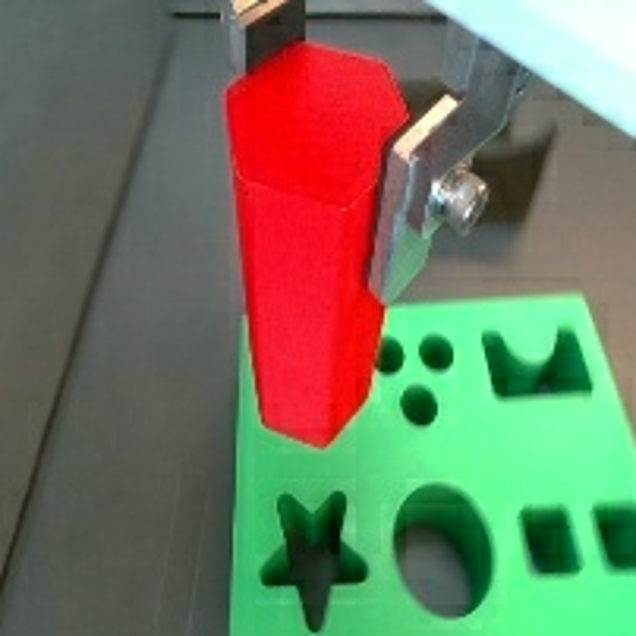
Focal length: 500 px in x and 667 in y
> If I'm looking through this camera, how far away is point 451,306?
around 328mm
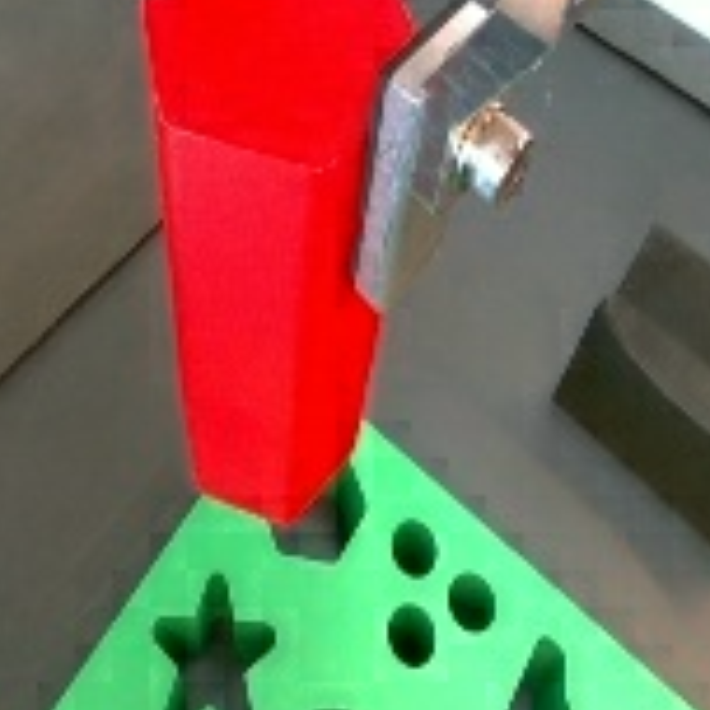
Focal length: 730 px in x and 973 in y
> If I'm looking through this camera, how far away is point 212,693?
around 360mm
